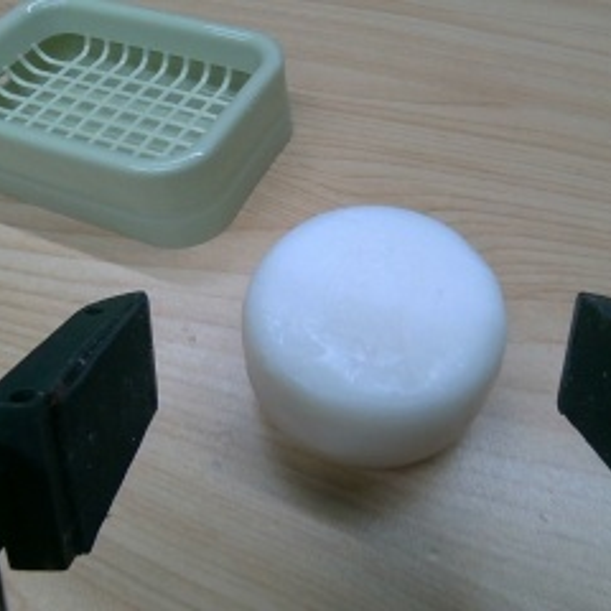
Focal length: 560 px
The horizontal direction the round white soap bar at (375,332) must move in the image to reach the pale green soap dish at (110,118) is left.
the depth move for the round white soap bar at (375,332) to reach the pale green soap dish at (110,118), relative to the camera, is farther
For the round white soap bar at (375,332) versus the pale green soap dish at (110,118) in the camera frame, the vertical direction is down.
